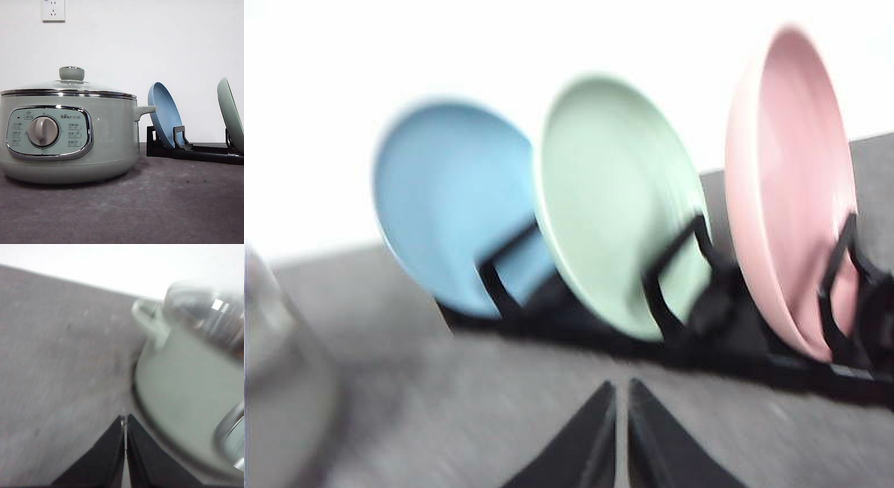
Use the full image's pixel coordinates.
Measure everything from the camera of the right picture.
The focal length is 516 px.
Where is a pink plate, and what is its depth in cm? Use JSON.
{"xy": [789, 182], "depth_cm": 35.7}
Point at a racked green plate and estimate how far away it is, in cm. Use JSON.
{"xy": [617, 200], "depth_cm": 41.1}
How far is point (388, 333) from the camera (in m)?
0.518
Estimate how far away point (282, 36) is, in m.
0.674
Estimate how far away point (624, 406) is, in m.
0.120
